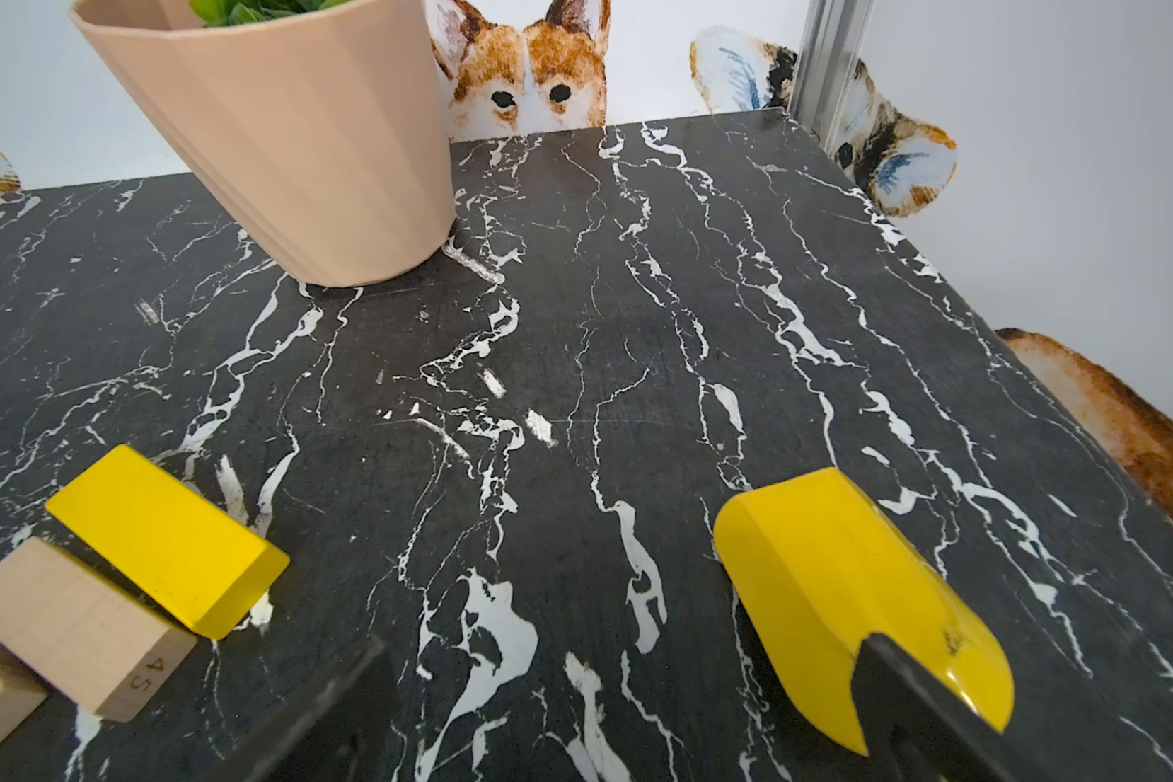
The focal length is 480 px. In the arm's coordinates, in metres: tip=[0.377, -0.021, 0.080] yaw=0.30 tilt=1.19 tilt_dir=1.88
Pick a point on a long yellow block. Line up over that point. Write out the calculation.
Long yellow block: pixel (185, 551)
Spot straight below the gripper: (631, 723)
Gap right in the image ≈ -0.157 m
Gap up in the image ≈ 0.044 m
Image right, in the arm's axes = (cos(yaw), sin(yaw)) = (cos(0.30), sin(0.30)) = (0.955, 0.296)
Image up, in the arm's axes = (-sin(yaw), cos(yaw)) = (-0.296, 0.955)
Move = gap right · image right + gap up · image up = -0.157 · (0.955, 0.296) + 0.044 · (-0.296, 0.955) = (-0.163, -0.004) m
Goal = tip + move = (0.377, -0.021) + (-0.163, -0.004) = (0.214, -0.025) m
Distance to move = √((-0.163)² + (-0.004)²) = 0.163 m
Lined up before the move (within 0.02 m)? 0.163 ≥ 0.02, so no
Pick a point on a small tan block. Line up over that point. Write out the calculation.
Small tan block: pixel (72, 625)
Spot straight below the gripper: (631, 723)
Gap right in the image ≈ -0.183 m
Gap up in the image ≈ 0.022 m
Image right, in the arm's axes = (cos(yaw), sin(yaw)) = (cos(0.30), sin(0.30)) = (0.955, 0.296)
Image up, in the arm's axes = (-sin(yaw), cos(yaw)) = (-0.296, 0.955)
Move = gap right · image right + gap up · image up = -0.183 · (0.955, 0.296) + 0.022 · (-0.296, 0.955) = (-0.181, -0.033) m
Goal = tip + move = (0.377, -0.021) + (-0.181, -0.033) = (0.196, -0.054) m
Distance to move = √((-0.181)² + (-0.033)²) = 0.184 m
Lined up before the move (within 0.02 m)? 0.184 ≥ 0.02, so no
